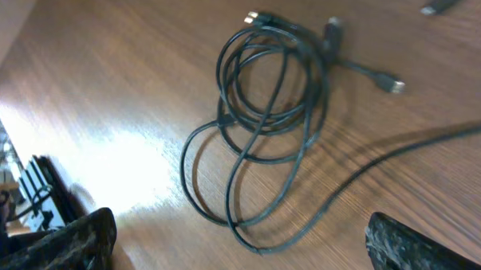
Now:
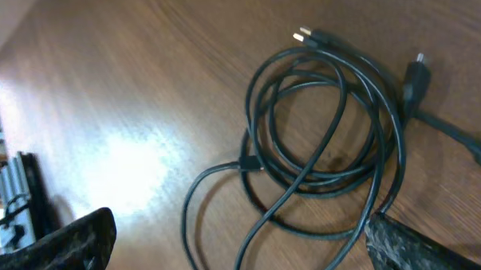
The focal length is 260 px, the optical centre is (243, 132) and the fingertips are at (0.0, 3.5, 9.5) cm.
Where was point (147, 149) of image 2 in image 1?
[145, 129]
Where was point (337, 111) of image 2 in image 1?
[281, 69]
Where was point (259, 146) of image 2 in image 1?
[231, 106]
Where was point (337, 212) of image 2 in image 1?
[291, 140]
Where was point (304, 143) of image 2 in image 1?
[264, 98]
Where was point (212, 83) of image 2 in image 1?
[190, 68]
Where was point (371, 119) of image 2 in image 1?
[305, 70]
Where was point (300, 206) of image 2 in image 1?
[266, 143]
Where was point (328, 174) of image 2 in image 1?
[281, 114]
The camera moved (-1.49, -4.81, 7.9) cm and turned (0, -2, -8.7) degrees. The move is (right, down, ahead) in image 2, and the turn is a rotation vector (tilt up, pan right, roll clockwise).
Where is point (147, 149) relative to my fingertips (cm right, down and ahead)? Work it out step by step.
Same point in image 1: (145, 129)
Lens distortion: small
Corrected for the turn = (145, 129) rotated by (0, 2, 8.7) degrees = (157, 115)
Shift in y = 115 − 149 = -34 px
Pixels from centre = 115 − 132 = -17 px
Depth = (focal length × move down − pixels from centre × move ahead) / shift = (260 × (-4.81) − (-17) × 7.9) / (-34) = (-1250.6 − (-134.3)) / (-34) = -1116.3 / (-34) = 32.8 cm
Right of the camera = (x − centre x) × depth / focal length = (147 − 243) × 32.8 / 260 = -12.1 cm
Down from the camera = (y − centre y) × depth / focal length = (149 − 132) × 32.8 / 260 = 2.1 cm
Offset = (right, down, depth) − fingertips = (-12.1, 2.1, 32.8) − (0.0, 3.5, 9.5) = (-12.1, -1.4, 23.3) cm
Between the fingers? no
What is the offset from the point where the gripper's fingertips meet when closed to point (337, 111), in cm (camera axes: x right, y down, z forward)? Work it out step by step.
Same point in image 1: (281, 69)
Lens distortion: small
Corrected for the turn = (281, 69) rotated by (0, 2, 8.7) degrees = (299, 76)
Shift in x = 299 − 337 = -38 px
Pixels from centre = 299 − 243 = 56 px
Depth = (focal length × move right − pixels from centre × move ahead) / shift = (260 × (-1.49) − 56 × 7.9) / (-38) = (-387.4 − 442.4) / (-38) = -829.8 / (-38) = 21.8 cm
Right of the camera = (x − centre x) × depth / focal length = (337 − 243) × 21.8 / 260 = 7.9 cm
Down from the camera = (y − centre y) × depth / focal length = (111 − 132) × 21.8 / 260 = -1.8 cm
Offset = (right, down, depth) − fingertips = (7.9, -1.8, 21.8) − (0.0, 3.5, 9.5) = (7.9, -5.3, 12.3) cm
Between the fingers? no
